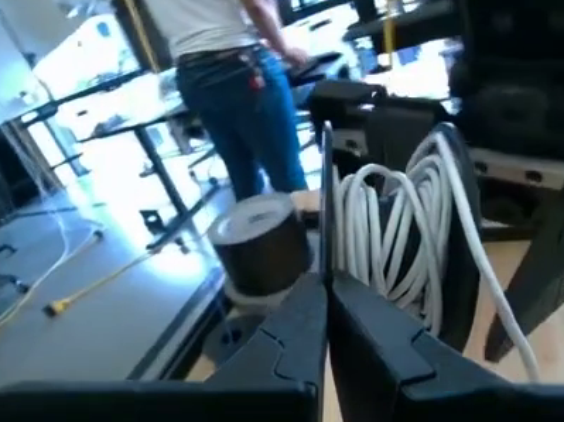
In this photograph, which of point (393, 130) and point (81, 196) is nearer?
point (393, 130)

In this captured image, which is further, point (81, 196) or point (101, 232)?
point (81, 196)

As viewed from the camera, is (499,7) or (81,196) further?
(81,196)

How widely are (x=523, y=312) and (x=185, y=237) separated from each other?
2.857 m

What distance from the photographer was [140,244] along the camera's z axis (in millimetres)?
3080

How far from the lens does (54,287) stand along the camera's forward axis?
116.33 inches

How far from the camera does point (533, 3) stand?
155 millimetres

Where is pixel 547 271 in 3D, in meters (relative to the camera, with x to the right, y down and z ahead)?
(0.090, 0.021, 0.155)

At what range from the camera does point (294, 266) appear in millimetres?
509

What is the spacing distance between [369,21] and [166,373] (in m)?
0.791

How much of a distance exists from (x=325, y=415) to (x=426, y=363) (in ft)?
1.252

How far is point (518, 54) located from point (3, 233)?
5.126 m

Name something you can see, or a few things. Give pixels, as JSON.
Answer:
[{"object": "white cord", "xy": [361, 230]}]

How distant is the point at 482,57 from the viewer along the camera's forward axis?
0.178 meters

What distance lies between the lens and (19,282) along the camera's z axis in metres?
3.065

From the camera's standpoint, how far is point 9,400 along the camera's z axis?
3.4 cm

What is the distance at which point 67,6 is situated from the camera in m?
3.741

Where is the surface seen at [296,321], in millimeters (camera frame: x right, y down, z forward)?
(2, 19, 77)
